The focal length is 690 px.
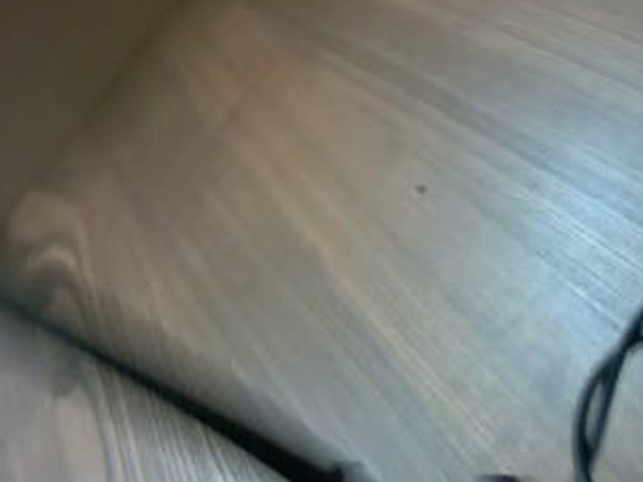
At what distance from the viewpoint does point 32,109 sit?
0.833 m

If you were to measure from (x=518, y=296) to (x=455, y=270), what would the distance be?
0.048 m

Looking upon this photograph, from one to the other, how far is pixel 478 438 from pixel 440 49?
0.926 ft

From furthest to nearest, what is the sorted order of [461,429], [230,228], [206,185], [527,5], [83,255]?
1. [83,255]
2. [206,185]
3. [230,228]
4. [527,5]
5. [461,429]

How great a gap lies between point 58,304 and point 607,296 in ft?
1.800

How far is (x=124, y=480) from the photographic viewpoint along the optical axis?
1.747 ft

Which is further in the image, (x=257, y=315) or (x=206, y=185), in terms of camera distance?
(x=206, y=185)

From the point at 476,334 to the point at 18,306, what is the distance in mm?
557

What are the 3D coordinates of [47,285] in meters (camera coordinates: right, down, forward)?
(-0.272, 0.046, 0.745)

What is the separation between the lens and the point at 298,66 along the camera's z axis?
23.88 inches

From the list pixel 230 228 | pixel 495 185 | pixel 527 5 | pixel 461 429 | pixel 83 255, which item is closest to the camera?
pixel 461 429

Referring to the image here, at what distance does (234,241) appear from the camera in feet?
1.847

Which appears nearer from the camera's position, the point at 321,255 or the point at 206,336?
the point at 321,255

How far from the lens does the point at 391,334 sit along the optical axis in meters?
0.417

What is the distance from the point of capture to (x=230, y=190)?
0.598 meters

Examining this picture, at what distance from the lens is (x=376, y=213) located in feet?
1.536

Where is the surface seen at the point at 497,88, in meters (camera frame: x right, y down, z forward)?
(0.116, -0.100, 0.441)

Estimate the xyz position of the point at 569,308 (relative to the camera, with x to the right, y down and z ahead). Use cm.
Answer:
(13.0, 3.6, 34.4)

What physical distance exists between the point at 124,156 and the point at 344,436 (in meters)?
0.452

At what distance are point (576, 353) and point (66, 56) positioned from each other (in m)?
0.683

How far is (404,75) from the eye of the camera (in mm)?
508

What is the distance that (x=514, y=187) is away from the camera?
0.399 metres

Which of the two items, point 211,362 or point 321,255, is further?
point 211,362
